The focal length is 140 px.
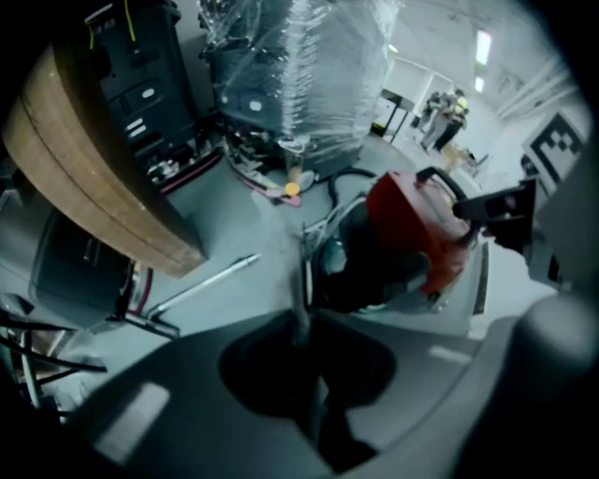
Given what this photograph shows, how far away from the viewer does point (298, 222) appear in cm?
62.0

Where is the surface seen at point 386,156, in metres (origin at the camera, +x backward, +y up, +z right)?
(-1.074, 0.773, 0.791)

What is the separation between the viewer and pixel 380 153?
3.525ft

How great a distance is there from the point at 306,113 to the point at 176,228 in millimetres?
536

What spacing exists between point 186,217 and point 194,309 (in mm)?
427

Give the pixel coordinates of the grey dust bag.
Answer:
(299, 299)

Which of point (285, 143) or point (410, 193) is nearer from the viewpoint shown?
point (410, 193)

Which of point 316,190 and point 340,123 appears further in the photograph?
point 316,190

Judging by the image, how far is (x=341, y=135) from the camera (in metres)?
0.528

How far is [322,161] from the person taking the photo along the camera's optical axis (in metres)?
0.603

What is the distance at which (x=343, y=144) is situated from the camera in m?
0.597

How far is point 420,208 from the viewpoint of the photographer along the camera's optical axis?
5.51 inches

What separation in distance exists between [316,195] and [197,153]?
2.498ft

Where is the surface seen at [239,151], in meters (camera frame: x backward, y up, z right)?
(-0.626, 0.462, -0.317)

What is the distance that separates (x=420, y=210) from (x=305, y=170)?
1.781ft

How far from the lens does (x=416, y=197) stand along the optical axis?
14.8 centimetres

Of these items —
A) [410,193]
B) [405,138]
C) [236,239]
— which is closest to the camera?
[410,193]

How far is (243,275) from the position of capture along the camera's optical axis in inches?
19.25
